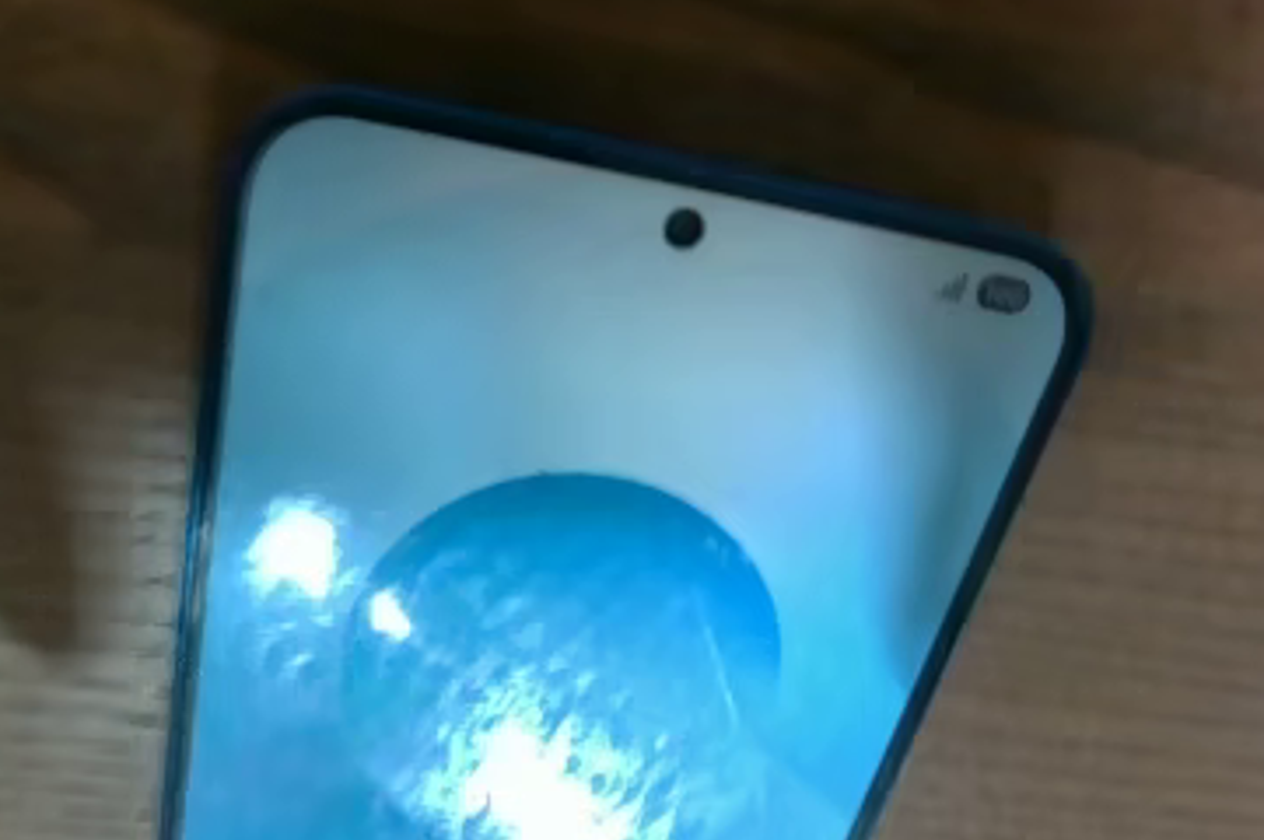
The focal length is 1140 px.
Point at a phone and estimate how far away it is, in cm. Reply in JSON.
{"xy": [632, 404], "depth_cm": 10.3}
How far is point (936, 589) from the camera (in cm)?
11.6
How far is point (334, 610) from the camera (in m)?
0.11
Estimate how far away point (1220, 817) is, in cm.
13.5
